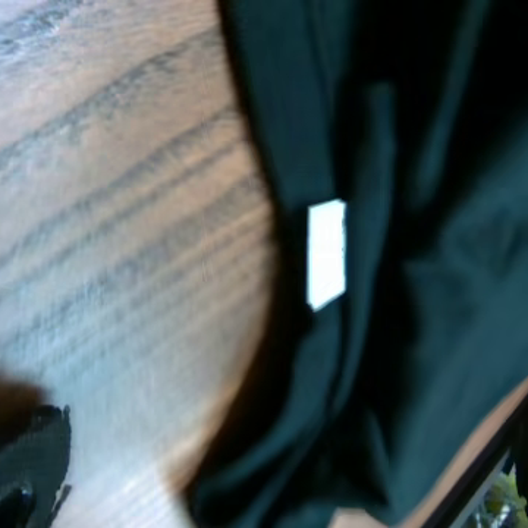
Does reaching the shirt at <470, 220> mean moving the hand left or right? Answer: Right
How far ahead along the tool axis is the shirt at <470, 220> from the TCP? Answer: 5.1 cm
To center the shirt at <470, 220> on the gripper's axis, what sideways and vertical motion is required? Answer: Right 4.8 cm / up 2.6 cm
